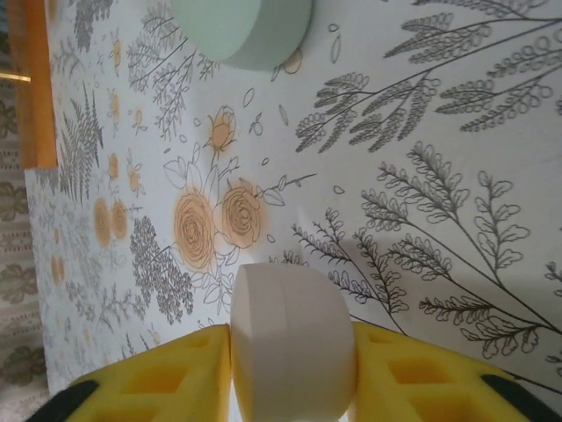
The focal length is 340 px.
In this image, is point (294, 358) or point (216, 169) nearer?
point (294, 358)

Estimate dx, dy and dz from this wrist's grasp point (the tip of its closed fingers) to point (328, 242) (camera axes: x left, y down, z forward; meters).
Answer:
(-0.014, -0.025, 0.021)

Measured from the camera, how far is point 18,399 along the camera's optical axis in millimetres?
575

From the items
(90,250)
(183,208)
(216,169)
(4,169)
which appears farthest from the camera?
(4,169)

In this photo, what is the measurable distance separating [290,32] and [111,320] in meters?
0.27

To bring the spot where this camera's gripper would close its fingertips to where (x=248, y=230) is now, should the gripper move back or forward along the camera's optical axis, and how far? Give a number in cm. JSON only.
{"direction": "forward", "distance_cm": 5.1}

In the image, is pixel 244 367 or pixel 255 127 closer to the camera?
pixel 244 367

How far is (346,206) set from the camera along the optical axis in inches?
4.25

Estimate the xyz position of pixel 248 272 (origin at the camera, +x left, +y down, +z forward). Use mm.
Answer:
(9, 16, 89)

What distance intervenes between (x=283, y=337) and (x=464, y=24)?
0.274 ft

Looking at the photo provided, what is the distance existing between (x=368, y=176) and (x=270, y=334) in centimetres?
5.4

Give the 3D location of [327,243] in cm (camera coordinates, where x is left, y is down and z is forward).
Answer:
(-1.5, 1.1, 11.4)

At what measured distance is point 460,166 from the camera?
8.3cm

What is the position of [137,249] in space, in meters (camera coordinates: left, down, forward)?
(0.099, 0.026, 0.232)

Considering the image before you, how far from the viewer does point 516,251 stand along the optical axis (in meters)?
0.08

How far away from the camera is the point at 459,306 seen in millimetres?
86

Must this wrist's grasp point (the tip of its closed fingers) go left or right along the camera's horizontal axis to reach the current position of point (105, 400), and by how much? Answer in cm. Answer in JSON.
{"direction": "left", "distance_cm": 3.2}

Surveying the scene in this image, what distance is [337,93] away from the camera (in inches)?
4.21

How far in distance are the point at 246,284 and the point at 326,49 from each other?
7.7 centimetres

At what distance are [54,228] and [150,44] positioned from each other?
0.32 m

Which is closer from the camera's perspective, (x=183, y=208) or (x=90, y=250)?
(x=183, y=208)

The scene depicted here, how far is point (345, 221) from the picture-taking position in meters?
0.11

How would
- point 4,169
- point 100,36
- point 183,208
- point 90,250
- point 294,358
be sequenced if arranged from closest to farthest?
point 294,358 → point 183,208 → point 100,36 → point 90,250 → point 4,169

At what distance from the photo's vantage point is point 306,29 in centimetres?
11.4

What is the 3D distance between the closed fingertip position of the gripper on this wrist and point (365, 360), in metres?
0.03

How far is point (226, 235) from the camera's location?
0.16 metres

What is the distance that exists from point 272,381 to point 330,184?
0.203 feet
